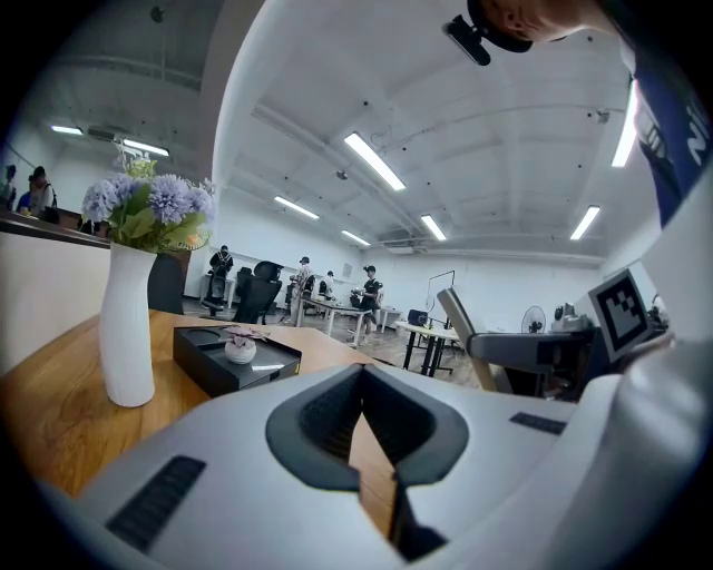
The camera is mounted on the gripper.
Q1. If you stretched a string from the surface at (293, 205) straight to the surface at (294, 190), how long would it be?
A. 0.6 meters B. 0.2 meters C. 0.4 meters
A1. A

Q2. If you stretched a string from the surface at (293, 231) straight to the surface at (437, 367), how long would it be?
A. 5.1 meters B. 8.3 meters C. 3.2 meters D. 13.5 meters
A2. A

Q3. If you stretched a string from the surface at (391, 301) straight to the surface at (425, 243), how long would it be?
A. 2.2 meters B. 4.2 meters
A3. A

Q4. What is the distance between the camera and the surface at (391, 301)?
A. 10.1 meters B. 5.5 meters C. 18.7 meters
A4. B

Q5. Depth of the surface at (474, 281) from the viewer?
A. 2.9 meters B. 4.2 meters C. 2.0 meters
A5. B

Q6. How far from the camera would you say the surface at (294, 190) is?
A. 4.0 meters B. 8.0 meters
A6. A

Q7. What's the depth to the surface at (293, 205)?
A. 3.7 meters B. 2.1 meters
A7. A

Q8. When you look at this picture and think about how far things are from the camera, which would you say is nearer, the surface at (437, 367) or the surface at (293, 231)?
A. the surface at (293, 231) B. the surface at (437, 367)
A8. B

